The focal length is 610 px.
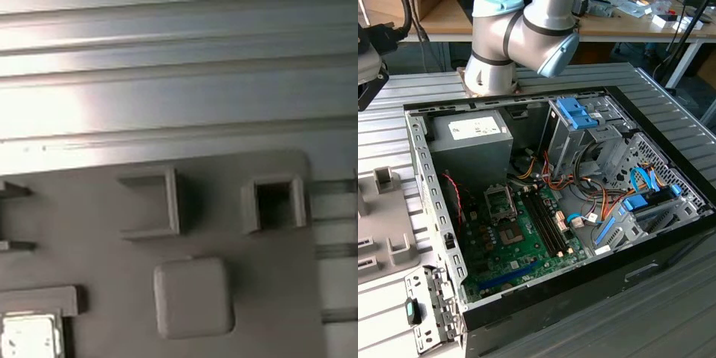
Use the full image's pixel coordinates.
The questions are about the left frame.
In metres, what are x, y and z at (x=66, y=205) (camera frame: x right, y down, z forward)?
(-0.068, 0.017, 0.377)

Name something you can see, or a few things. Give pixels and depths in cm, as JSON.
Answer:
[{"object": "ribbed counter", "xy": [199, 3], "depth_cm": 39.2}, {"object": "cpu", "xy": [34, 343], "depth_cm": 35.6}]

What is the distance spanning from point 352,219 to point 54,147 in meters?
0.192

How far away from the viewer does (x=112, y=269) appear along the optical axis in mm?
370

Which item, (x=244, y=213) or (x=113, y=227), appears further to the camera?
(x=113, y=227)

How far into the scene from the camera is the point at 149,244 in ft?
1.214

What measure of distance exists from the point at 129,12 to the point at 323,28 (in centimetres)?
12.3

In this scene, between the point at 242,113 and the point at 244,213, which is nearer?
the point at 244,213

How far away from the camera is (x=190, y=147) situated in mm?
382

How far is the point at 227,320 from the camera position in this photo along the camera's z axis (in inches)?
8.84

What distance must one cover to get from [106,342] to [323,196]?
0.160 m

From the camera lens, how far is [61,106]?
39.2 centimetres

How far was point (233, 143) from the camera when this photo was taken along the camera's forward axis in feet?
1.248

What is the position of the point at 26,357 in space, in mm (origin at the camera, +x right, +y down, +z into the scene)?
(-89, 105, 355)

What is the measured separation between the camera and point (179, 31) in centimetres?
39.1

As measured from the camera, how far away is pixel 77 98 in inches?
15.40

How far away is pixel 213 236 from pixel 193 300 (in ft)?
0.468
